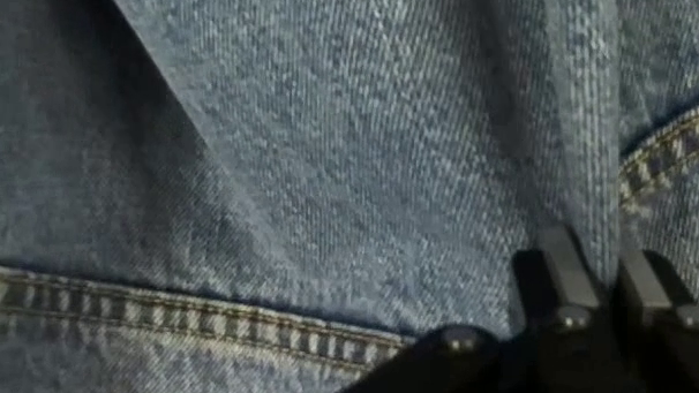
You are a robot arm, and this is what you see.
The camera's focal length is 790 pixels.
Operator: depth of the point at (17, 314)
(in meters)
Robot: It's about 0.19 metres away.
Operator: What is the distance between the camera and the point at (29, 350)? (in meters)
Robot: Somewhere near 0.20 metres.
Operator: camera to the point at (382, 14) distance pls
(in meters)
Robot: The depth is 0.14 metres.
